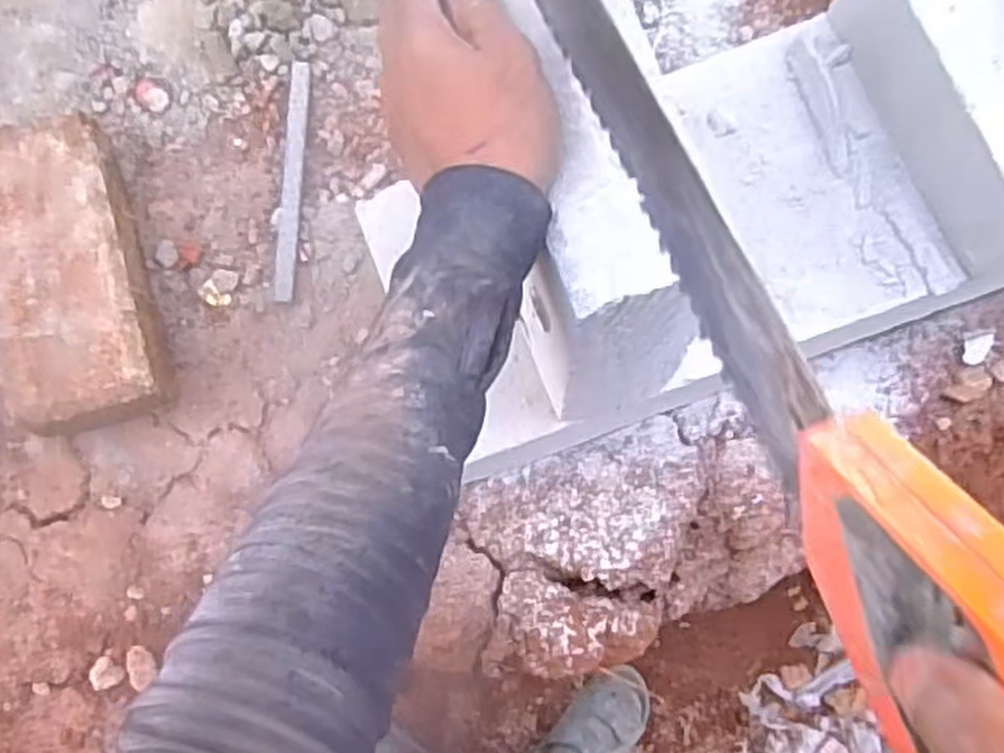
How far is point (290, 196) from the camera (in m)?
0.652
